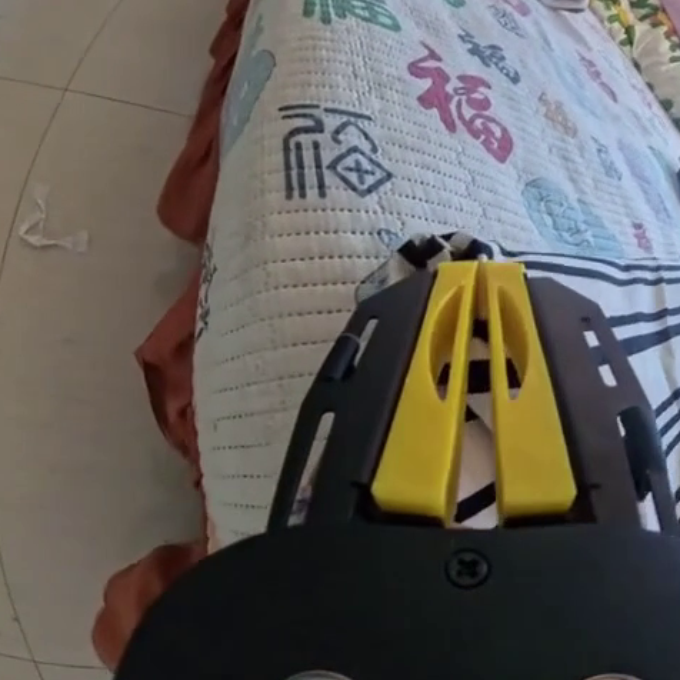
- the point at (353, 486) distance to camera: 3 inches.
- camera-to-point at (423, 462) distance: 3 inches.
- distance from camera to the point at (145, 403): 22 inches.
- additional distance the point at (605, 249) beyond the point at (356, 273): 5 inches.
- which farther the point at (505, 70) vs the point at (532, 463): The point at (505, 70).
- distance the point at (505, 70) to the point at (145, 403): 25 inches.
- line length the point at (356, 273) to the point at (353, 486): 6 inches.
